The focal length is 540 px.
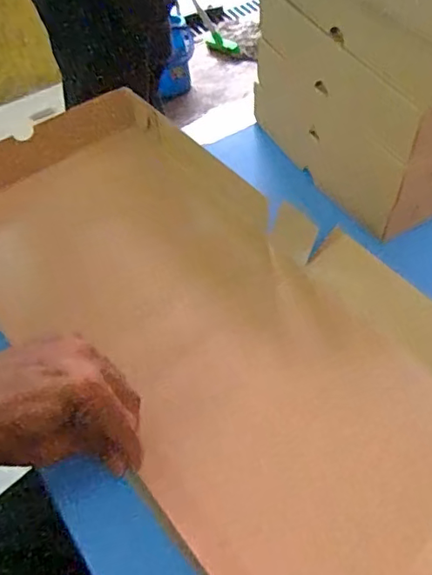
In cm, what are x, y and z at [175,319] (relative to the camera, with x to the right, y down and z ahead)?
(-3.0, 2.6, 49.0)

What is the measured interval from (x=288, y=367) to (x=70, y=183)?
0.999ft

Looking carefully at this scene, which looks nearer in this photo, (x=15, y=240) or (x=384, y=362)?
(x=384, y=362)

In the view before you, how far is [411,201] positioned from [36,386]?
1.118 ft

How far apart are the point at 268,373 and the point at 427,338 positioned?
13.3cm

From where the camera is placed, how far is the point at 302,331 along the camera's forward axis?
1.490ft

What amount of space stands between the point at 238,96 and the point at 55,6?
102.5 cm

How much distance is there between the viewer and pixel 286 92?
523 mm

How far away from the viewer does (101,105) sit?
57.1 centimetres

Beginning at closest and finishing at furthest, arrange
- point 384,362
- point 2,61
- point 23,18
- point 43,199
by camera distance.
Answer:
1. point 384,362
2. point 43,199
3. point 23,18
4. point 2,61

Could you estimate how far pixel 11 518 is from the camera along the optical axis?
23.38 inches

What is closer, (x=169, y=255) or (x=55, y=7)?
(x=169, y=255)

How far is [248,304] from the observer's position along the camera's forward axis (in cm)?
47.6

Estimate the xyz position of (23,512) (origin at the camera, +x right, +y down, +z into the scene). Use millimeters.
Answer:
(-184, 222, 594)

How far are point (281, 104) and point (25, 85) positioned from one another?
4.081ft

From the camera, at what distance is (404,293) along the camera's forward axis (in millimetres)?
437

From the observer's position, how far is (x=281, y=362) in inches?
17.48

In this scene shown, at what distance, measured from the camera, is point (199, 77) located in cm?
201.2

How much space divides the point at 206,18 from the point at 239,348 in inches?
93.48

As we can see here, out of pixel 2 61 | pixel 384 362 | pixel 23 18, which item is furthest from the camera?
pixel 2 61

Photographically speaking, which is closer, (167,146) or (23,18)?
(167,146)

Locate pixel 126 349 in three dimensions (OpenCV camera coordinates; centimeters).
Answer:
(-7.1, 5.1, 49.1)

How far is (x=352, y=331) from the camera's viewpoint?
0.442 metres
